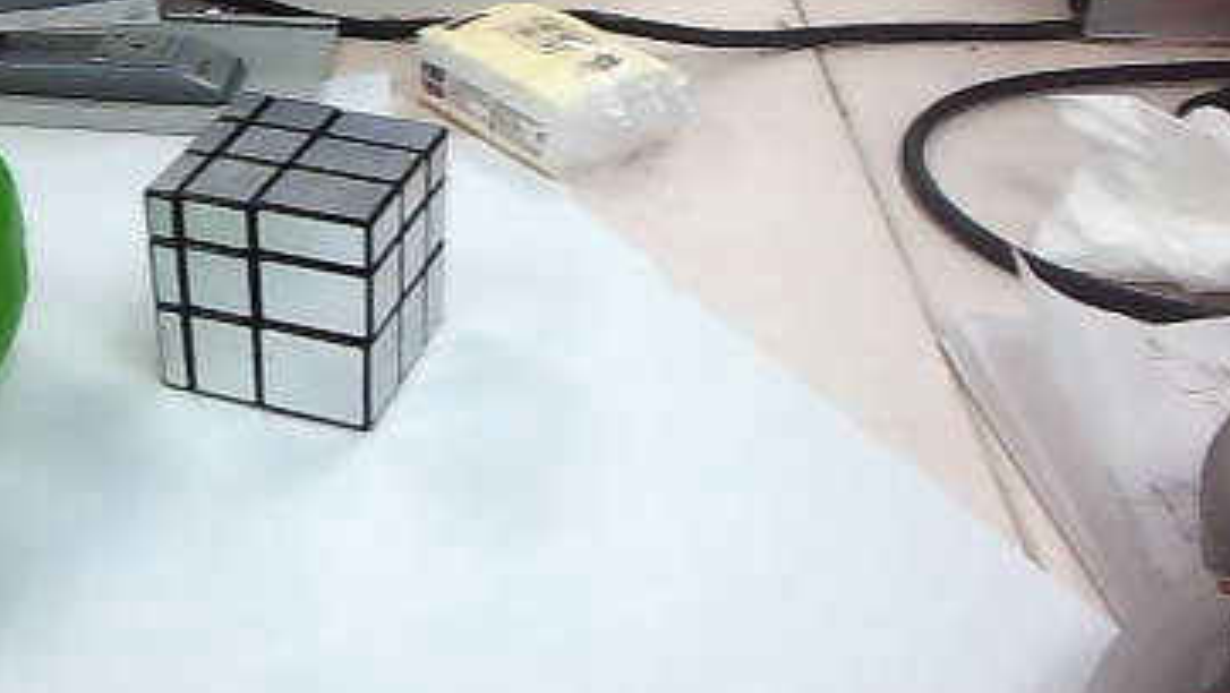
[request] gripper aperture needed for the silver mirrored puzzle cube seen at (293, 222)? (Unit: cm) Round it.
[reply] The silver mirrored puzzle cube seen at (293, 222) measures 8cm across.
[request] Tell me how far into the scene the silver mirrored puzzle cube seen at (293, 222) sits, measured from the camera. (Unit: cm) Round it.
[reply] The range from the camera to the silver mirrored puzzle cube seen at (293, 222) is 35cm.
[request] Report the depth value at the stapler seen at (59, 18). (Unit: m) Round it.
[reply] The stapler seen at (59, 18) appears at a camera distance of 0.52m.
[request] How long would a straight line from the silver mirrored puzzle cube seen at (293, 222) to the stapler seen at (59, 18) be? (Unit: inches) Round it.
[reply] The estimated distance from the stapler seen at (59, 18) to the silver mirrored puzzle cube seen at (293, 222) is 8in.
